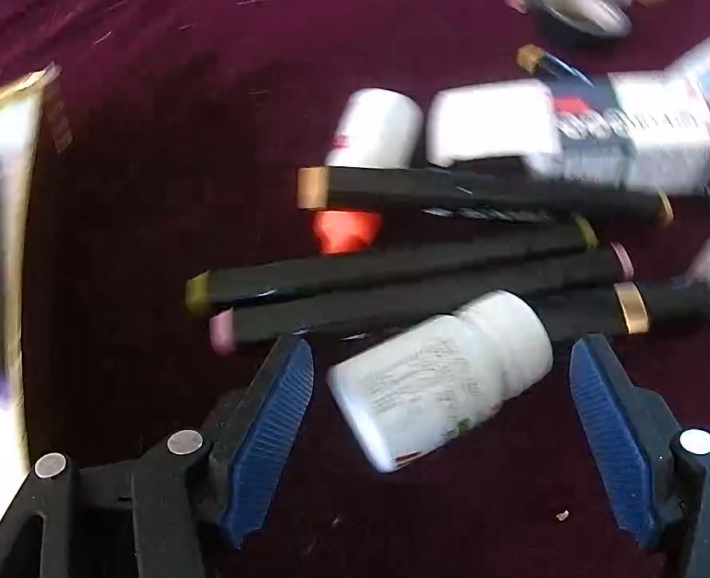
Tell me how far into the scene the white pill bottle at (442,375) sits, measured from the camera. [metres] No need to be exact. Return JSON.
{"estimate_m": 0.12}
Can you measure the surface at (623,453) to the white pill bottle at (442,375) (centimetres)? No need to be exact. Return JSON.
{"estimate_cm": 5}
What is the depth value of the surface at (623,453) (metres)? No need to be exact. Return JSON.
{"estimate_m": 0.08}
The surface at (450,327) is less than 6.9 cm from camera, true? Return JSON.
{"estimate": false}
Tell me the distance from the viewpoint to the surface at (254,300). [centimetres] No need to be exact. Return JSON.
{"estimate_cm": 16}
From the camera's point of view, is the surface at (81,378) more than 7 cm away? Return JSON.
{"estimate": true}
